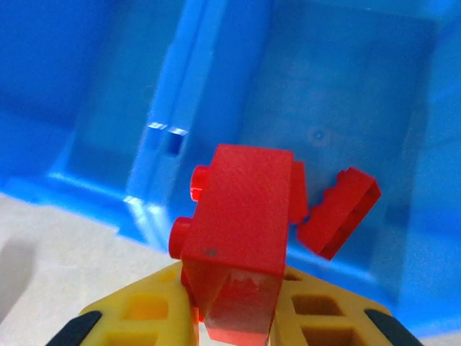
In relation to the blue bin seen at (122,93), is the red lego seen at (346,203) right or left in the image?
Right.
Picture-wise, does getting the blue bin seen at (122,93) to the red lego seen at (346,203) require moving it down or up?
Down.
